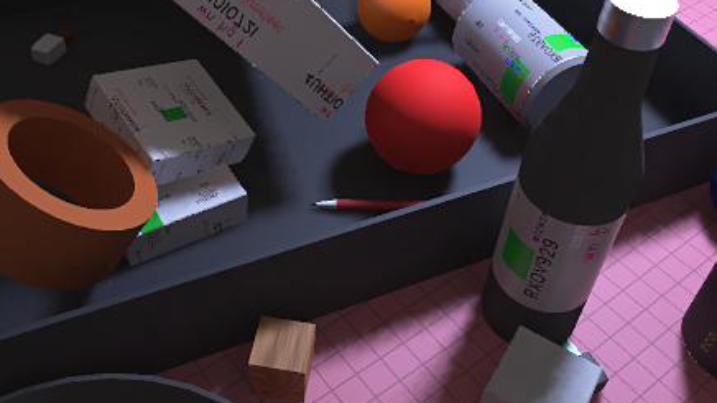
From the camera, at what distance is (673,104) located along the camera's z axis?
2.112 ft

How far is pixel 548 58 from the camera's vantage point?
57.1 cm

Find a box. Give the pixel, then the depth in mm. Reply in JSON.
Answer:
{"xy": [171, 117], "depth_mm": 508}

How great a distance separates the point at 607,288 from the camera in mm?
523

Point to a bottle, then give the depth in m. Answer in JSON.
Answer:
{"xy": [578, 173], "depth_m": 0.382}

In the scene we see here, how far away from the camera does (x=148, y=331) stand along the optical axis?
0.425m

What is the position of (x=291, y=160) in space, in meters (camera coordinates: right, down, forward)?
(-0.050, -0.031, 0.580)

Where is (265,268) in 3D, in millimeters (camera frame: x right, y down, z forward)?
(-51, 37, 432)

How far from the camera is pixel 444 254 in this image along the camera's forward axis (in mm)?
504

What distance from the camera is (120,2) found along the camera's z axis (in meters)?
0.705

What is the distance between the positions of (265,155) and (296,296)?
151mm

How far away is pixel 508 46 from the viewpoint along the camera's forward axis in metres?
0.592

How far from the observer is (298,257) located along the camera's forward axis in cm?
43.8
